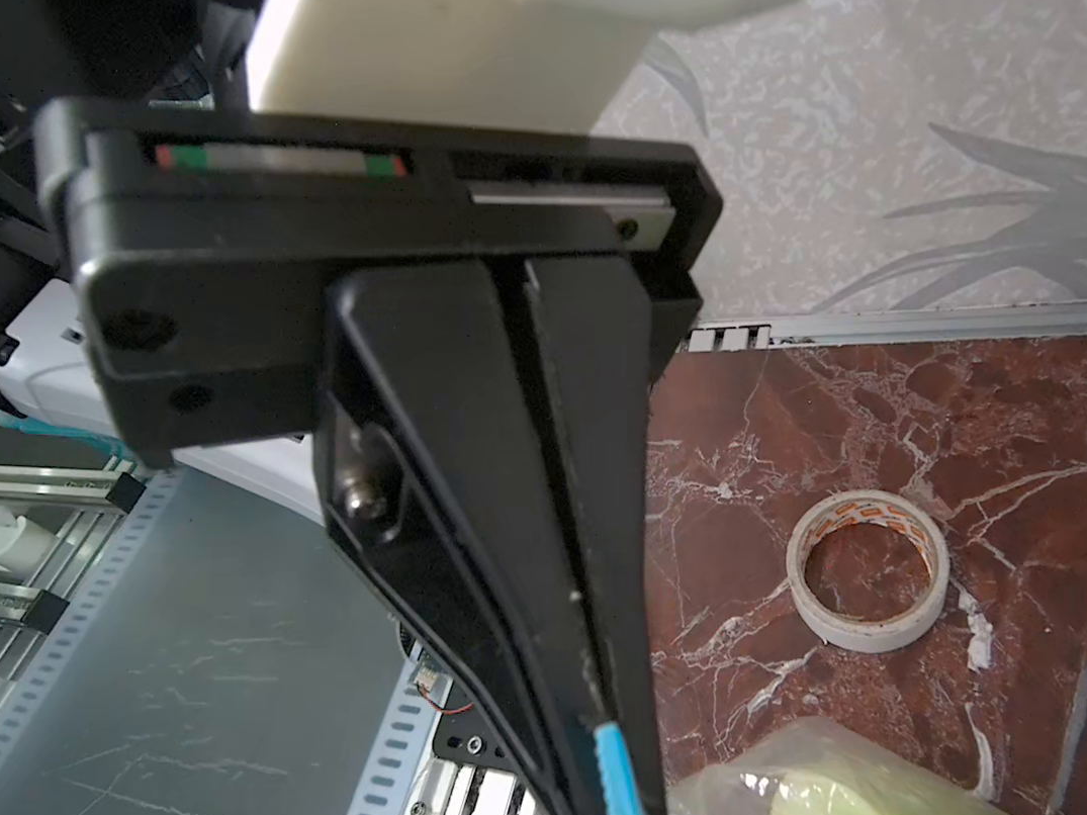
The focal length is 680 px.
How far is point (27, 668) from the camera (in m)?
0.591
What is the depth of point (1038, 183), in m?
0.492
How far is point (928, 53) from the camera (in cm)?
44.5
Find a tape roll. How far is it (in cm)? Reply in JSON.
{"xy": [844, 510], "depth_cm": 44.3}
